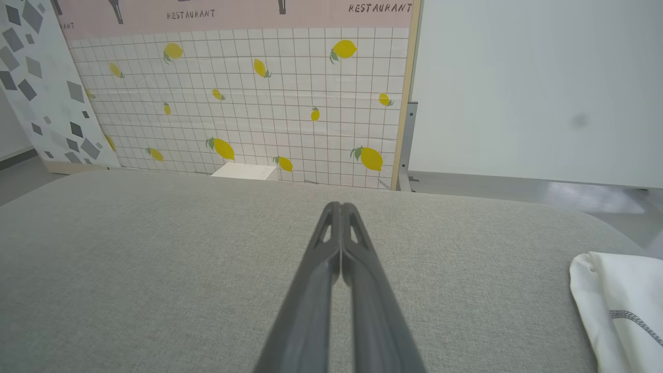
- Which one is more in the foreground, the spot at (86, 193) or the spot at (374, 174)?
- the spot at (86, 193)
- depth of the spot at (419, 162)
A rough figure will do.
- ~103cm
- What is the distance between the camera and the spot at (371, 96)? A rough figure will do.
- ~78cm
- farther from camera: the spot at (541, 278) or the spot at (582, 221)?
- the spot at (582, 221)
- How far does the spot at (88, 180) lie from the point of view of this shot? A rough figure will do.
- ~47cm
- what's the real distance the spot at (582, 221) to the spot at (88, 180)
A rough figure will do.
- ~86cm
